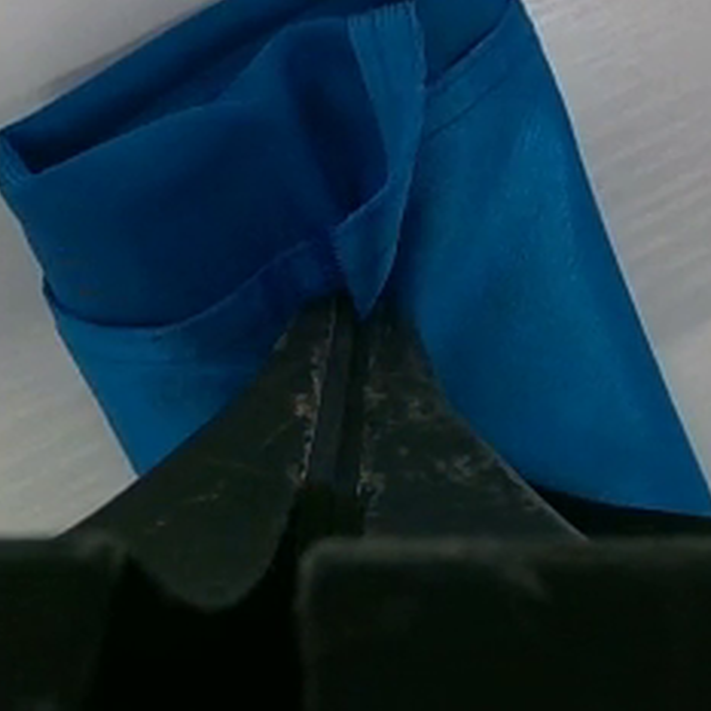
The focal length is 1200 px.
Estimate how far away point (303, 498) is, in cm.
8.4
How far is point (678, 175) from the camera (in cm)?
20.4
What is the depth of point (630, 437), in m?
0.199
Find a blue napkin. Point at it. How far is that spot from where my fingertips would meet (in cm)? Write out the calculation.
Where the fingertips would meet: pixel (358, 321), depth ≈ 14.9 cm
Blue napkin: pixel (352, 126), depth ≈ 15.6 cm
Ahead = object depth − fingertip depth = 15.6 − 14.9 = 0.7 cm
Right of the fingertips ≈ -0.1 cm
Down from the fingertips ≈ -2.5 cm
Distance = √(ahead² + right² + down²) = √(0.7² + (-0.1)² + (-2.5)²) = 2.6 cm
